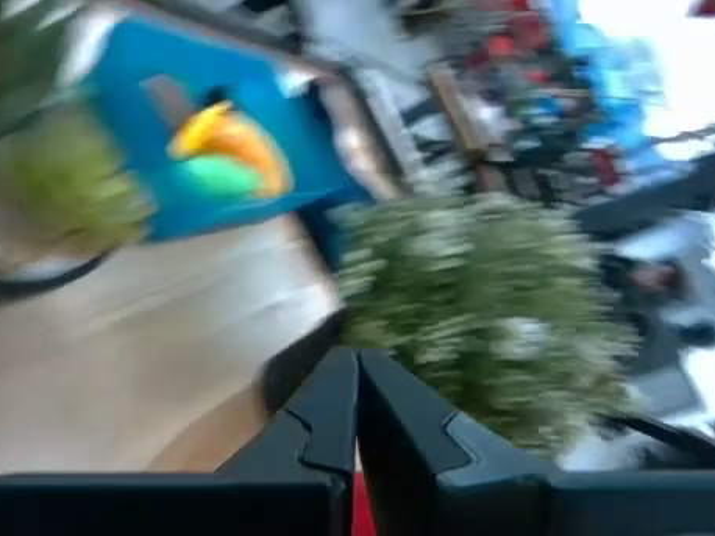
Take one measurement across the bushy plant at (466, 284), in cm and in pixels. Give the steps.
Actual span ≈ 16.5 cm
Endpoints: (346, 211), (619, 376)
Span in pixels = √((619 - 346)² + (376 - 211)²) = 319 px
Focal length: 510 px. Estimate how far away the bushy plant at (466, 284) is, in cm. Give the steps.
Depth = focal length · actual span / span in pixels = 510 · 16.5 / 319 = 26.4 cm
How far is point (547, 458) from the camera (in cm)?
24.2
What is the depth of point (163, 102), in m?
0.328
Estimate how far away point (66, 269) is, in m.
0.199
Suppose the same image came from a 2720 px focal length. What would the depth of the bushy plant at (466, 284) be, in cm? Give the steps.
Depth = focal length · actual span / span in pixels = 2720 · 16.5 / 319 = 140.7 cm
